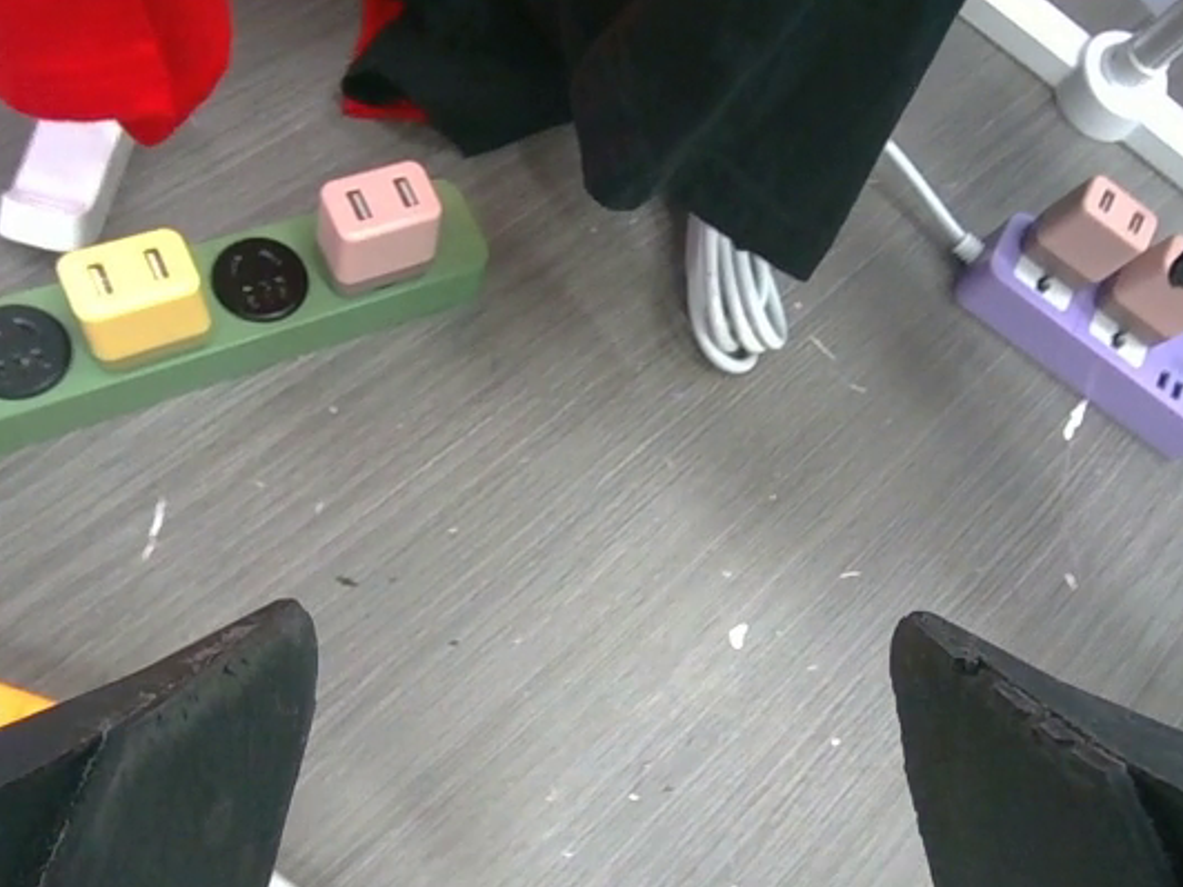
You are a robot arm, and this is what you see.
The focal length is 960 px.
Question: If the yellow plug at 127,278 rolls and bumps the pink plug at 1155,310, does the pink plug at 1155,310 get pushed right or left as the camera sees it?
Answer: right

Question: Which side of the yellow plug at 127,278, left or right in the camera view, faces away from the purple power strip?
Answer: left

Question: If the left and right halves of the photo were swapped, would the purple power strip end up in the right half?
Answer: no

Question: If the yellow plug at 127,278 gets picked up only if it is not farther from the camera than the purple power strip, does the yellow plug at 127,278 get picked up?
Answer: yes

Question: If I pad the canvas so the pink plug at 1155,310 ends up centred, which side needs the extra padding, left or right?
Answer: right

